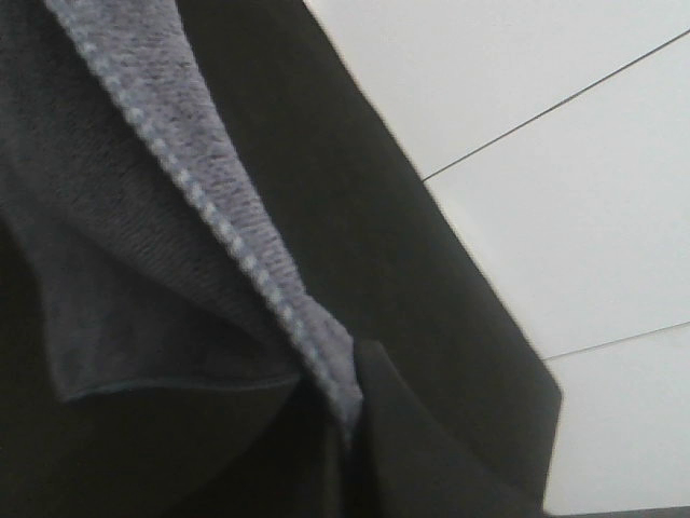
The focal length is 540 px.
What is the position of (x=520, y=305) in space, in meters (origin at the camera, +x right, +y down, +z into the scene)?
(0.290, 0.108, 0.897)

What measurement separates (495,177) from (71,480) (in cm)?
65.2

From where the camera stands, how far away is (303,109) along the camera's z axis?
0.72 meters

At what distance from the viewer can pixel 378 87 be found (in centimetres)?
80.6

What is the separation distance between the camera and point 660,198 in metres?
0.71

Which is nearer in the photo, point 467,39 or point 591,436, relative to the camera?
point 467,39

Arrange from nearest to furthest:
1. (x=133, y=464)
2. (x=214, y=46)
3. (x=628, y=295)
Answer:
(x=133, y=464) < (x=214, y=46) < (x=628, y=295)

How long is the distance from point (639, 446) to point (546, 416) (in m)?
0.20

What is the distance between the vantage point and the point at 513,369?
0.88 m

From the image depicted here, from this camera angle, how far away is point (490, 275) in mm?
890

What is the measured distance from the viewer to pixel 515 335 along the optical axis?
36.64 inches

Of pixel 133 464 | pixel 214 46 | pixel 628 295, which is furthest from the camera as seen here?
pixel 628 295

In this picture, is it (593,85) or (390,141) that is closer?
(593,85)

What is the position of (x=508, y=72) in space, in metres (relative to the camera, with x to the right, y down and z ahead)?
(0.215, -0.221, 0.717)

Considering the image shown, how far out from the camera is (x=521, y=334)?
0.95m

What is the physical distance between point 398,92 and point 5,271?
584 millimetres

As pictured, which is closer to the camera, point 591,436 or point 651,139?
point 651,139

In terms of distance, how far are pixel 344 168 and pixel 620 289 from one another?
1.480 ft

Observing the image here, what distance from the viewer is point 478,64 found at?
72.8cm

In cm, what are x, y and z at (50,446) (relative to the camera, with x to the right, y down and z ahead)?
(-18.3, 12.8, 33.8)

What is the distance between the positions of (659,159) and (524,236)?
210 millimetres

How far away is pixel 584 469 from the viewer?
1.03 meters

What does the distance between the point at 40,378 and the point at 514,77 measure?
24.98 inches
